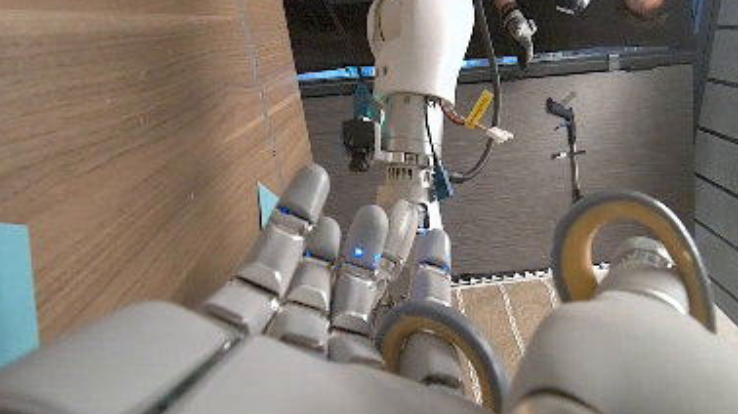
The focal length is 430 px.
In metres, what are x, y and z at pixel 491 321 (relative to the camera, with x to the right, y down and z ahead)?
(0.285, 0.245, 0.956)

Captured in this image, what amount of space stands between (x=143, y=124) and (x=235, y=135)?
0.172 meters

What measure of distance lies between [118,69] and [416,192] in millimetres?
226

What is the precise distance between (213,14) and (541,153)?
69.21 inches

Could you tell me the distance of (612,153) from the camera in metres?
1.942

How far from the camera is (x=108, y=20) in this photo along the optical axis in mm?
342

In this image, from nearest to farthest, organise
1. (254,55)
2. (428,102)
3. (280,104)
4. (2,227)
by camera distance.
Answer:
(2,227) < (428,102) < (254,55) < (280,104)

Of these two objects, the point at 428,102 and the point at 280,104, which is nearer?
the point at 428,102

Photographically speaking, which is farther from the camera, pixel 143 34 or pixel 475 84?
pixel 475 84

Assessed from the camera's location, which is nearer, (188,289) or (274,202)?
(188,289)

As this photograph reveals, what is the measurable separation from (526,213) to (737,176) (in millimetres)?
915

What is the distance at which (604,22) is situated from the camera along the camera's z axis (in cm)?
185.8

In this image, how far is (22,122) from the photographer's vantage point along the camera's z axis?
0.851 ft

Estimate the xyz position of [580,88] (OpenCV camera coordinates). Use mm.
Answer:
(979, -501, 1932)

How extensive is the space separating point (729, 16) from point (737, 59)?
180 millimetres

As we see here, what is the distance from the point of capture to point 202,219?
426mm

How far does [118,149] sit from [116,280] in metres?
0.082

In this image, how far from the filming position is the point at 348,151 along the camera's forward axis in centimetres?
38.1

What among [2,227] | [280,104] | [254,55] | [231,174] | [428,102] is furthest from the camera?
[280,104]

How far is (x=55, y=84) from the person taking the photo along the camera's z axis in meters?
0.286

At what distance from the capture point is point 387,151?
38.4cm

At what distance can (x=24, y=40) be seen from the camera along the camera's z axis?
27.1cm

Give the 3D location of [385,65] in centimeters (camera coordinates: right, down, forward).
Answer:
(1.7, -10.8, 38.4)
